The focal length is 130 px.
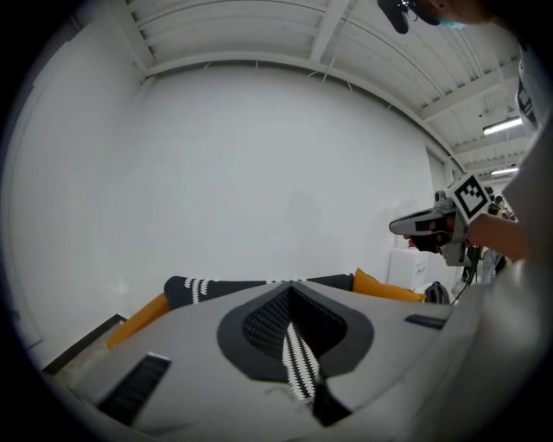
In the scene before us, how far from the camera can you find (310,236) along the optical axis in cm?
89.8

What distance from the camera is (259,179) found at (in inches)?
33.70

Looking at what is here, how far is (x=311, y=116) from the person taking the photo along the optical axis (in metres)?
0.932

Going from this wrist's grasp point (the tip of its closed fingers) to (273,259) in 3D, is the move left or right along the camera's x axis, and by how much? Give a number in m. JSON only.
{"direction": "left", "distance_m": 0.071}

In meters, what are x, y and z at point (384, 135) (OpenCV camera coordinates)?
(1.126, -0.911, 1.068)

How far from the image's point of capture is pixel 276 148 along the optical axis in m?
0.878

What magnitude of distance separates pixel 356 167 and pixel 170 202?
4.827 ft

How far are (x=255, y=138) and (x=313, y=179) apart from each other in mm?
522

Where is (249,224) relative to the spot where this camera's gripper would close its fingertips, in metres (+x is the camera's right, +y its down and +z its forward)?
(-0.229, -0.010, 0.729)

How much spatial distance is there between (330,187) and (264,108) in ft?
2.763

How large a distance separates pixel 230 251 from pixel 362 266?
104.9 cm

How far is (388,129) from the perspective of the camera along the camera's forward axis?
1087mm

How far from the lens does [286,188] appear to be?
882 mm

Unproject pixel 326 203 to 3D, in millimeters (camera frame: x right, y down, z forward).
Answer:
(318, -104, 923)

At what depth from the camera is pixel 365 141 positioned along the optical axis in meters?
1.011

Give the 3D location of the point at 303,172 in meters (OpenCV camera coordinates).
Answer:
(0.151, -0.328, 0.905)

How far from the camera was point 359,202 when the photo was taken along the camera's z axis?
97.1 centimetres

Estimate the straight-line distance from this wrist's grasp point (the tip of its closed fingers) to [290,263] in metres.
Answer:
0.811

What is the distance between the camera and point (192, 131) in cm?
77.8

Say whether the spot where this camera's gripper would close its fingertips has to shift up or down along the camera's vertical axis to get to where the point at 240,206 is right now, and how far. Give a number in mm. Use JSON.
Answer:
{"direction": "up", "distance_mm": 124}

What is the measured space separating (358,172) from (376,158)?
0.317m

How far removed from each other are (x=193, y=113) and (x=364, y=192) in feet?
5.175
